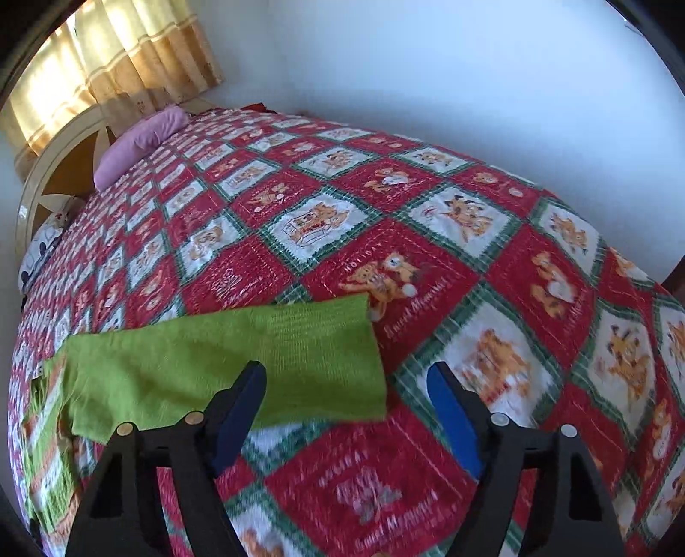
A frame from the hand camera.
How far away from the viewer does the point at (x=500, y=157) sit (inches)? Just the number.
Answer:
32.6
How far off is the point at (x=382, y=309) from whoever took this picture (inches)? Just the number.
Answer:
6.7
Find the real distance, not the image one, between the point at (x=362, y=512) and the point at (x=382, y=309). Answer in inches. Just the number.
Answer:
5.0
